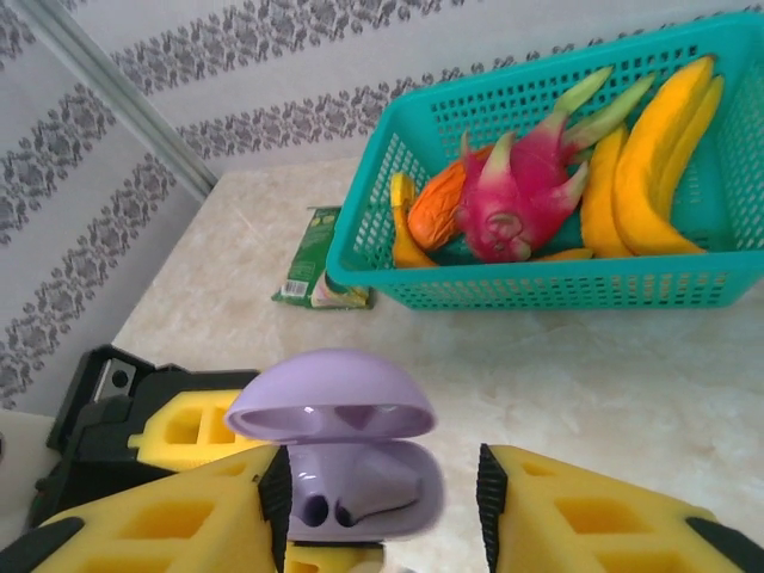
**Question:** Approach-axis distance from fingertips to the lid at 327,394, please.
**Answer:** 0.4 in.

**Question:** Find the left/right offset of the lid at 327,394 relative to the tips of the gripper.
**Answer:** Left 0.5 in.

